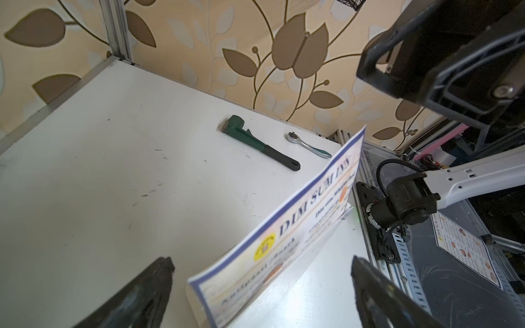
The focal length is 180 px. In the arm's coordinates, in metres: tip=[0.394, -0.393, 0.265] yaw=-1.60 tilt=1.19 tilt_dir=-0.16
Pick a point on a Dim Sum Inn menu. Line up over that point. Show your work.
Dim Sum Inn menu: pixel (227, 286)
Going straight down, the gripper lands at: (236, 286)
Error right in the image ≈ -0.008 m
Error up in the image ≈ 0.000 m
Image right, in the arm's axes = (cos(yaw), sin(yaw)) = (cos(-1.60), sin(-1.60)) = (-0.029, -1.000)
Image up, in the arm's axes = (-sin(yaw), cos(yaw)) = (1.000, -0.029)
Move = error right × image right + error up × image up = -0.008 × (-0.029, -1.000) + 0.000 × (1.000, -0.029) = (0.000, 0.008) m
Target = tip + move = (0.394, -0.393) + (0.000, 0.008) = (0.394, -0.385) m
Distance to move = √(0.000² + 0.008²) = 0.008 m
Lined up before moving (within 0.02 m)? 0.008 < 0.02, so yes
